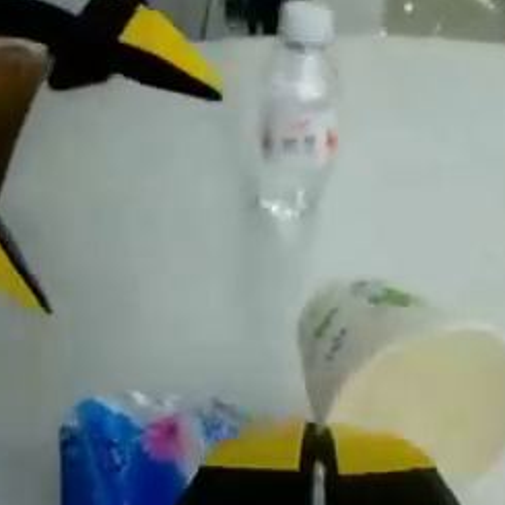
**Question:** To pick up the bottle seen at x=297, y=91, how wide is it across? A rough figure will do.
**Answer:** Around 5 cm across.

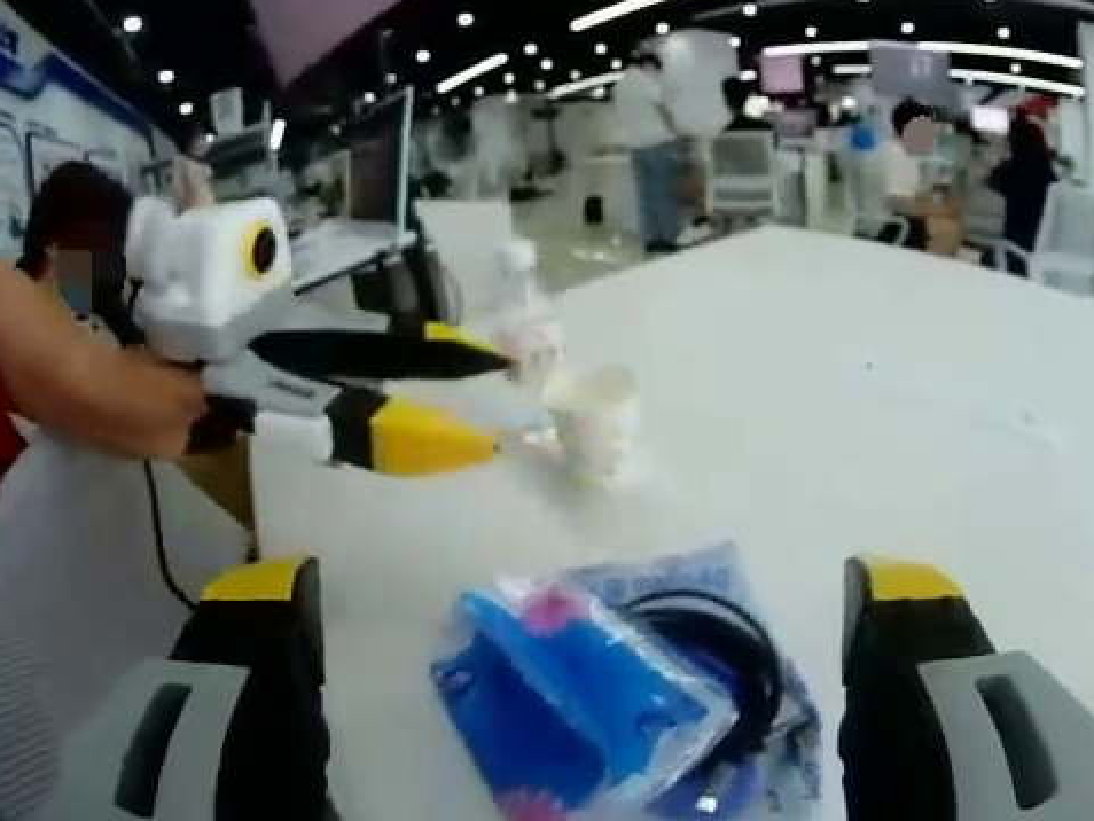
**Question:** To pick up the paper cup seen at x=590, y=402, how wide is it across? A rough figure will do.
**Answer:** Around 6 cm across.

